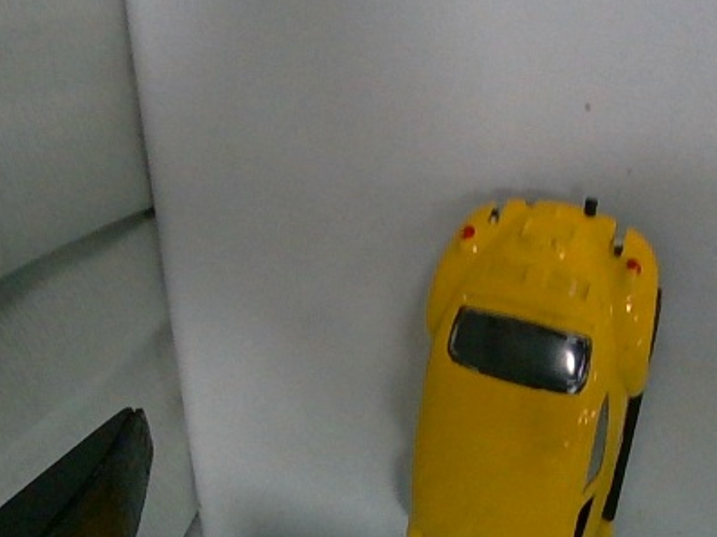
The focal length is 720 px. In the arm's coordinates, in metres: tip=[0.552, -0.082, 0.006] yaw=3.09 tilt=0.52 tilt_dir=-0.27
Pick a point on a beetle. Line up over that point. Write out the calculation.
Beetle: pixel (528, 423)
Where the gripper would land: (516, 302)
Gap right in the image ≈ 0.007 m
Gap up in the image ≈ -0.019 m
Image right, in the arm's axes = (cos(yaw), sin(yaw)) = (cos(3.09), sin(3.09)) = (-0.999, 0.052)
Image up, in the arm's axes = (-sin(yaw), cos(yaw)) = (-0.052, -0.999)
Move = gap right * image right + gap up * image up = 0.007 * (-0.999, 0.052) + (-0.019) * (-0.052, -0.999) = (-0.006, 0.019) m
Target = tip + move = (0.552, -0.082) + (-0.006, 0.019) = (0.546, -0.063) m
Length of the move = sqrt((-0.006)^2 + 0.019^2) = 0.01992 m
Lined up before moving (within 0.02 m)? 0.01992 < 0.02, so yes
